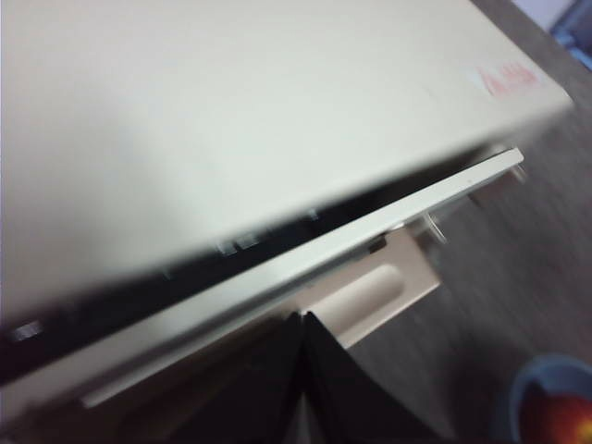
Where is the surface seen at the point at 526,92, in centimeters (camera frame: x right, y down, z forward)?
(11.0, -6.4, 20.8)

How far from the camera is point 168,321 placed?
11.3cm

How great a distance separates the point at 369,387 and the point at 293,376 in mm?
26

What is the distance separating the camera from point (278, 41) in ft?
0.568

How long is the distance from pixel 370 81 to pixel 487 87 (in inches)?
2.53

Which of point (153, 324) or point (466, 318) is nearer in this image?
point (153, 324)

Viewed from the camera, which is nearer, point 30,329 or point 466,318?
point 30,329

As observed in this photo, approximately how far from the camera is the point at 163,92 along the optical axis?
14.0cm

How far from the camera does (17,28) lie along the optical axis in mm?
139

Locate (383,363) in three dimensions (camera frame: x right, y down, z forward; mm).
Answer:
(64, 113, 336)

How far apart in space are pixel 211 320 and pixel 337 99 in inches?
3.81

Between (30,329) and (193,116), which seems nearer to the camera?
(30,329)

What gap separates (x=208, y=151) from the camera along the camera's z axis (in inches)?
5.21

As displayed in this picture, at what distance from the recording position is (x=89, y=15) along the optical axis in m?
0.151

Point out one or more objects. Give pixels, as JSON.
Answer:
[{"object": "beige handle", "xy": [379, 291]}]

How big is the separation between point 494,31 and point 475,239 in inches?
9.97

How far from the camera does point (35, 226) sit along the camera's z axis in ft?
0.347

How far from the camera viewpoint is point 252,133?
142 mm
